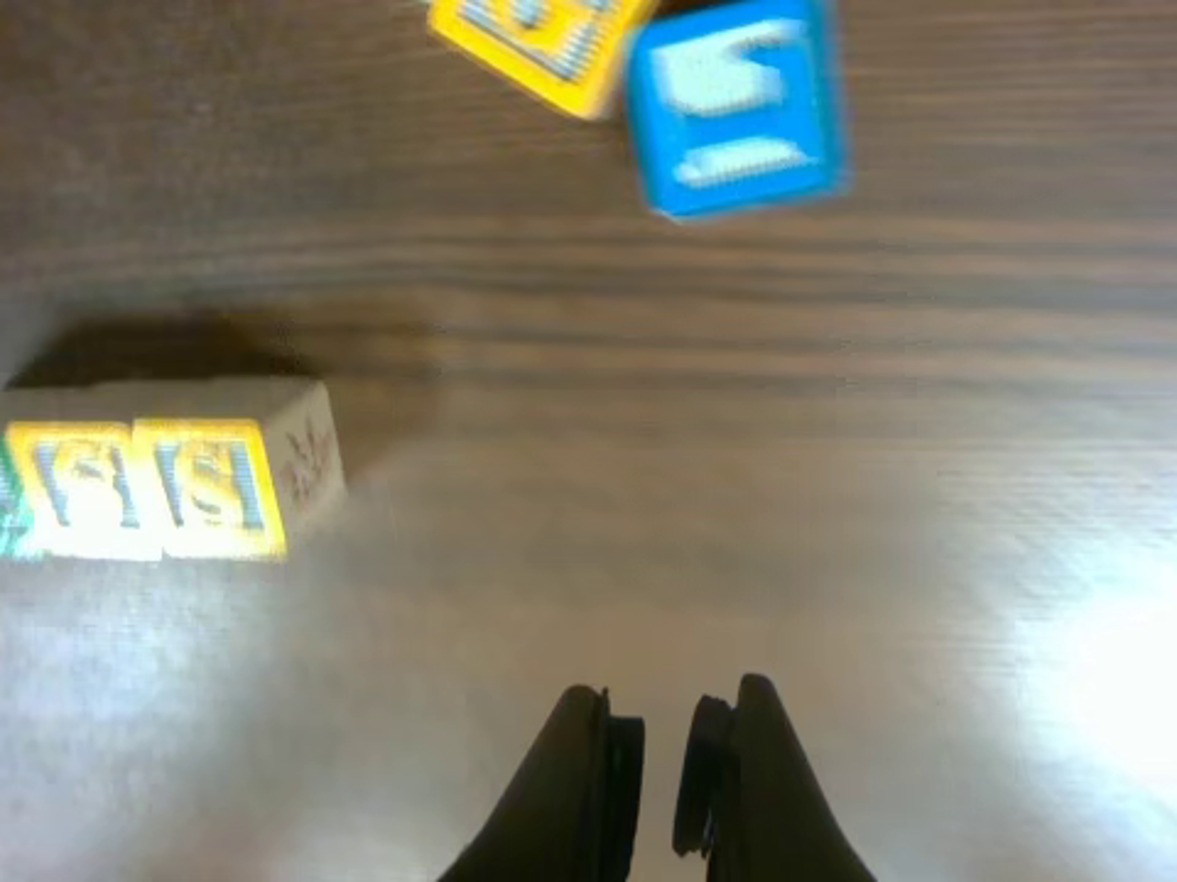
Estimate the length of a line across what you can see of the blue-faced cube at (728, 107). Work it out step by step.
Physical size ~ 3.3 cm
Edges: (633, 121), (837, 92)
Apparent size = sqrt((837 - 633)**2 + (121 - 92)**2) = 206 px
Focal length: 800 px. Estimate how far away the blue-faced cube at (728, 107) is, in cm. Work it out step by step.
Distance from the camera = focal length * physical size / apparent size = 800 * 3.3 / 206 = 12.8 cm
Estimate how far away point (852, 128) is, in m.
0.154
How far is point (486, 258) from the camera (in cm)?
17.3
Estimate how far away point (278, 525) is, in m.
0.171
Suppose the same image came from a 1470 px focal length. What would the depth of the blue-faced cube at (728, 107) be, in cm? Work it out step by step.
Distance from the camera = focal length * physical size / apparent size = 1470 * 3.3 / 206 = 23.5 cm
